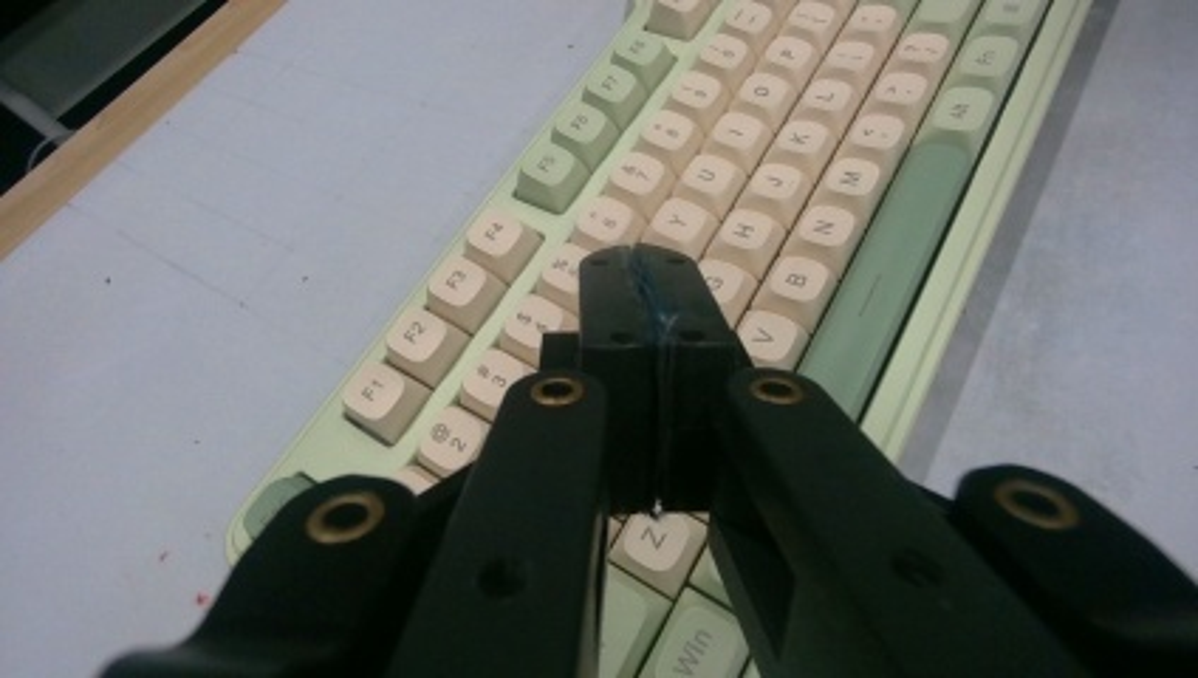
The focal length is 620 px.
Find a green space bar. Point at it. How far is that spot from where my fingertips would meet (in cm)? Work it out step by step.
Where the fingertips would meet: pixel (626, 313), depth ~ 10.8 cm
Green space bar: pixel (843, 360), depth ~ 15.0 cm
Ahead = object depth - fingertip depth = 15.0 - 10.8 = 4.2 cm
Right of the fingertips ~ 5.5 cm
Down from the fingertips ~ 1.0 cm
Straight-line distance = sqrt(ahead**2 + right**2 + down**2) = sqrt(4.2**2 + 5.5**2 + 1.0**2) = 7.0 cm
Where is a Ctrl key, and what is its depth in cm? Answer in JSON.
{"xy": [702, 648], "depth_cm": 12.5}
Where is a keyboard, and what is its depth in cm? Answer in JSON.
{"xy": [786, 137], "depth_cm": 18.5}
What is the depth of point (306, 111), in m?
0.302
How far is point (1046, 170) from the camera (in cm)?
19.4
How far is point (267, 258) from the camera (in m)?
0.256
